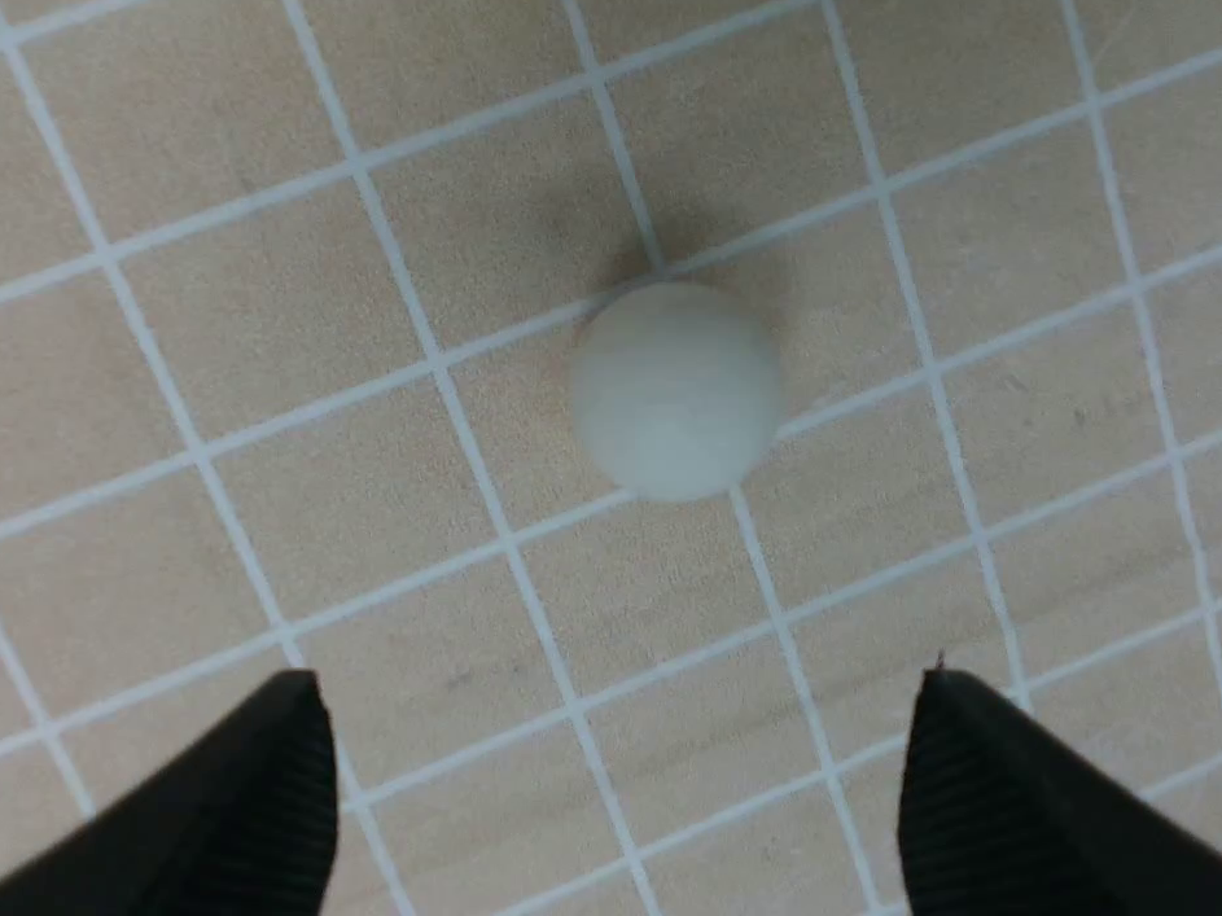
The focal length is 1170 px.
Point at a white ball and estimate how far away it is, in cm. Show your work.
Position in the image: (677, 382)
Opposite edges: (660, 284), (692, 499)
Apparent span = √((692 - 660)² + (499 - 284)²) = 217 px
Physical span ≈ 3.8 cm
Depth = focal length × physical span / apparent span = 1170 × 3.8 / 217 = 20.5 cm
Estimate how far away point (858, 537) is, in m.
0.250
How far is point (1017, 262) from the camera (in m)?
0.244
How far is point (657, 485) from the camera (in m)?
0.206
